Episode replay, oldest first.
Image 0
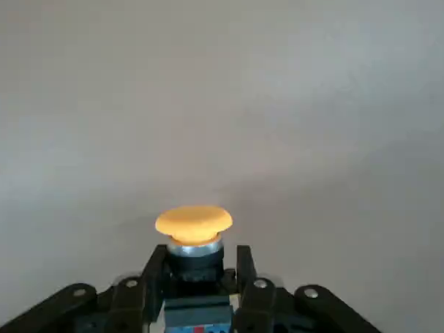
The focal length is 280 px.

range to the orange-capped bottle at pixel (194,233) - 12.6 centimetres
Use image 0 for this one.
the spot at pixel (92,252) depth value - 20.9 centimetres
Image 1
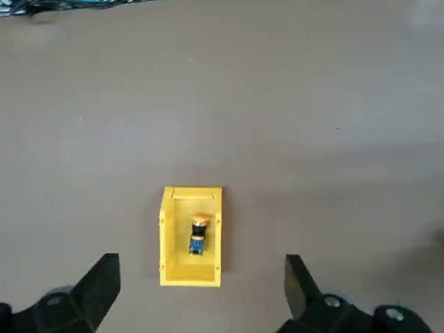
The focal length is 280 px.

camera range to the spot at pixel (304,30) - 56.7 centimetres
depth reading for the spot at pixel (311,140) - 58.3 centimetres
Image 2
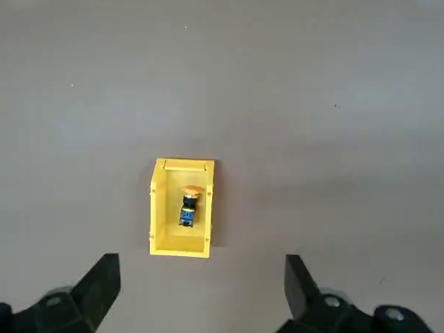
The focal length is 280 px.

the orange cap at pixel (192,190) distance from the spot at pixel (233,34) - 31.8 centimetres
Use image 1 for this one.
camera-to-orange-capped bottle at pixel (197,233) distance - 56.5 centimetres
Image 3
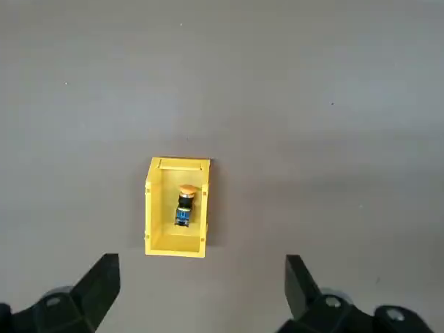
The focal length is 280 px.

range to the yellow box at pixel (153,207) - 54.4 centimetres
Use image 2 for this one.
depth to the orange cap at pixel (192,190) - 57.3 centimetres
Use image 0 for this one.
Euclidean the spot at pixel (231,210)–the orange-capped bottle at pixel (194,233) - 8.9 centimetres
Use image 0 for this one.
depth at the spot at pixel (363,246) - 22.2 centimetres
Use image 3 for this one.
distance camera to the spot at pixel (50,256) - 61.5 centimetres
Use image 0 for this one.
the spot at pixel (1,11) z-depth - 19.1 centimetres
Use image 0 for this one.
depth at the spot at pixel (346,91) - 21.1 centimetres
